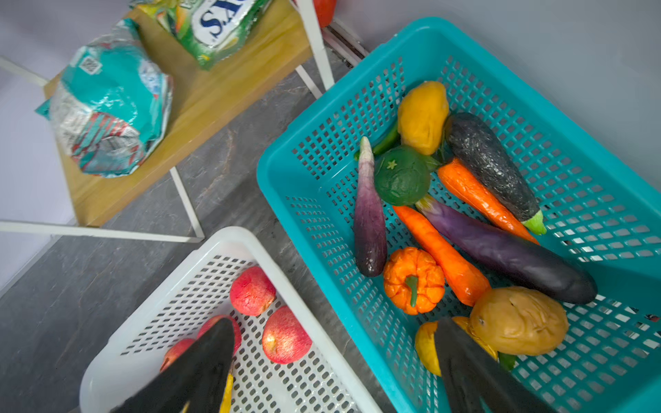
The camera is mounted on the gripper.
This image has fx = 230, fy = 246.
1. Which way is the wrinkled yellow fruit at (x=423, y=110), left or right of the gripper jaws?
right
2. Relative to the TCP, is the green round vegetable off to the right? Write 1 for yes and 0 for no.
1
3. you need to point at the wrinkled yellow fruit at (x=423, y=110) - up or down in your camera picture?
up
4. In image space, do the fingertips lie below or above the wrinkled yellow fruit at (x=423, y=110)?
below
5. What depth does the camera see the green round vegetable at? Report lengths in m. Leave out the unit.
0.256
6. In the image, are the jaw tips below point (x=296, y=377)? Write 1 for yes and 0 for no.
0
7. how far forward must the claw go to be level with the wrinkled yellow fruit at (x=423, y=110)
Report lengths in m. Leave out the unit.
0.219
